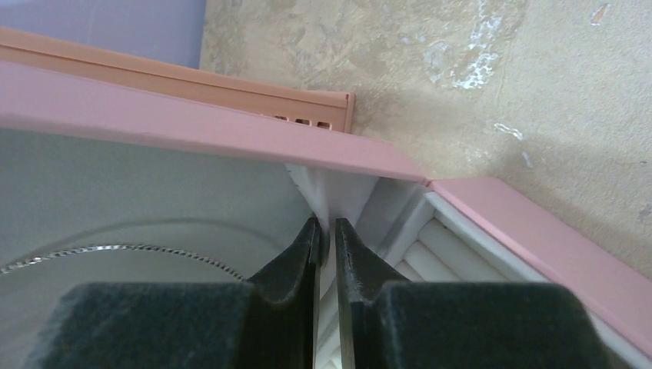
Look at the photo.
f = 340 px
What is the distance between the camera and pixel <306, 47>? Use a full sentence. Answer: The z-distance from the camera to pixel <306, 47> is 29.8 centimetres.
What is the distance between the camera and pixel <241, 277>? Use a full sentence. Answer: The z-distance from the camera to pixel <241, 277> is 14.6 centimetres.
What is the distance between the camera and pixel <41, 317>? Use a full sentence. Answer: The z-distance from the camera to pixel <41, 317> is 11.1 centimetres.
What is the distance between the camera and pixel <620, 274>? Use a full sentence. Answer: The z-distance from the camera to pixel <620, 274> is 13.5 centimetres.
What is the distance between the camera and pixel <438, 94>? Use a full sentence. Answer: The z-distance from the camera to pixel <438, 94> is 21.4 centimetres.
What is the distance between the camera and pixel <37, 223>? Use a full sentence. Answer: The z-distance from the camera to pixel <37, 223> is 9.5 centimetres.
